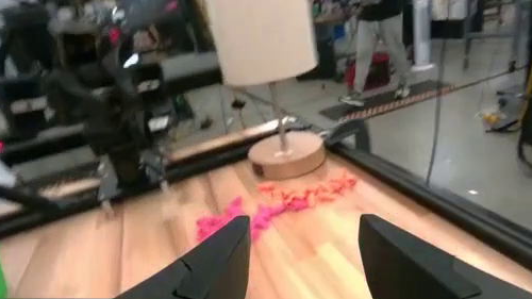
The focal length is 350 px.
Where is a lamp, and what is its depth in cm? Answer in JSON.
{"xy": [255, 2], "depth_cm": 48.5}
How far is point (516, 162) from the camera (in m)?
2.01
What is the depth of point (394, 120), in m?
3.00
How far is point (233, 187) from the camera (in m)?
0.60
